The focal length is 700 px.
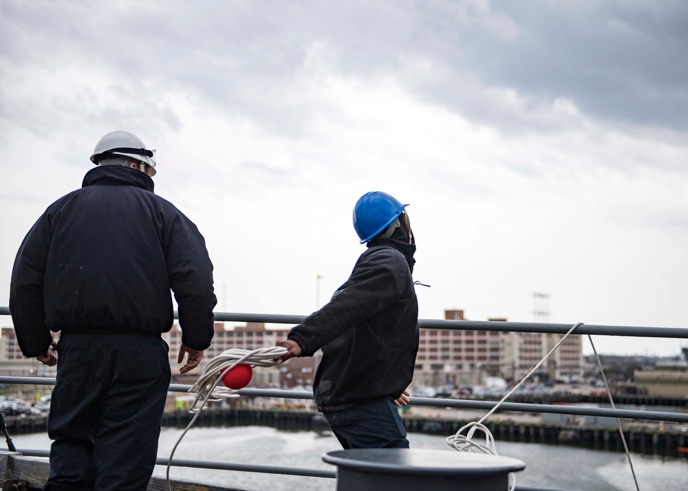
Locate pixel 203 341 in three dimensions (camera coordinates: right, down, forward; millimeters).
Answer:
(-497, 339, 2467)

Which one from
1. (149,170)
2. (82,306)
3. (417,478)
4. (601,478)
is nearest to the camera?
(417,478)

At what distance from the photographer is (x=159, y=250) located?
7.90 feet

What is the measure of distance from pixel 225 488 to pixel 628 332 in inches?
68.3

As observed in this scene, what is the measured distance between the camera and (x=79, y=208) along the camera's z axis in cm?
241

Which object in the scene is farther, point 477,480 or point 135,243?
point 135,243

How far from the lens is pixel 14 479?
255cm

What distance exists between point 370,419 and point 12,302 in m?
1.31

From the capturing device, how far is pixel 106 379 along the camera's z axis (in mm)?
2271

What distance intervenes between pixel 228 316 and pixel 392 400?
113 centimetres

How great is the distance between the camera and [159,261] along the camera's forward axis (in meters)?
2.39

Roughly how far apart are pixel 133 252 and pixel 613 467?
255ft

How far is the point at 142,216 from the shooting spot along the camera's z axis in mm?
2418

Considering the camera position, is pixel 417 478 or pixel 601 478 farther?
pixel 601 478

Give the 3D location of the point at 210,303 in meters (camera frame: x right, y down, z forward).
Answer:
(-0.46, 0.20, 2.42)

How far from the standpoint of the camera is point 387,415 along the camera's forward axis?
7.72 ft

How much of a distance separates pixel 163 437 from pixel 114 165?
79.2 metres

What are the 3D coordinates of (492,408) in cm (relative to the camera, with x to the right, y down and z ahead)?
(63, 69, 296)

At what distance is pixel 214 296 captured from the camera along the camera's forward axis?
244 cm

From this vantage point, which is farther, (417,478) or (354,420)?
(354,420)

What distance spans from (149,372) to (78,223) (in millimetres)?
566

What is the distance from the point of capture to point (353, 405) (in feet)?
7.77

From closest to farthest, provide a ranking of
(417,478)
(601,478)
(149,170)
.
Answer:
(417,478) → (149,170) → (601,478)
